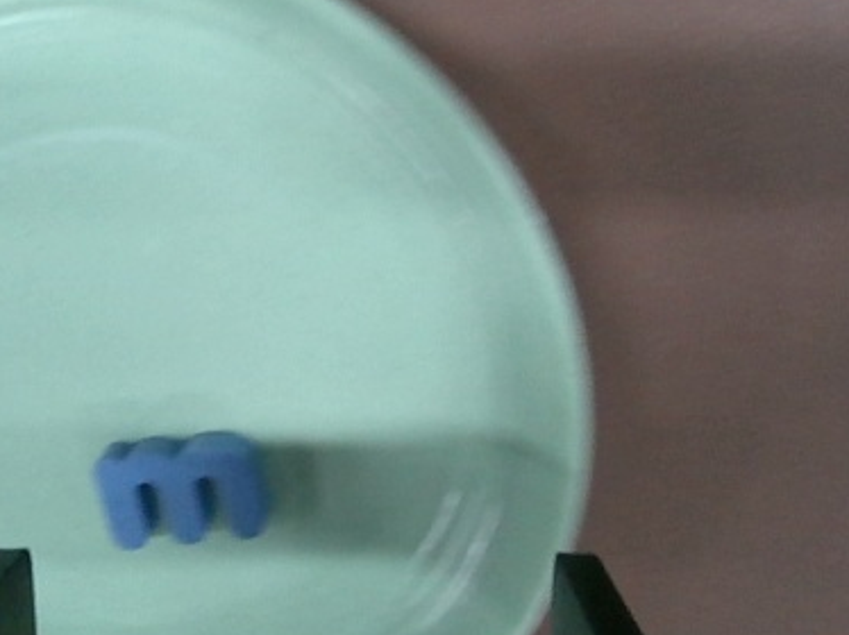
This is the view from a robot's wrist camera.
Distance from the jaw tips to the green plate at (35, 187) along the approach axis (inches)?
~1.2 inches
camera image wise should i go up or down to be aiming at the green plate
up
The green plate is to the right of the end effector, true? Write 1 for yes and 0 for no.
0
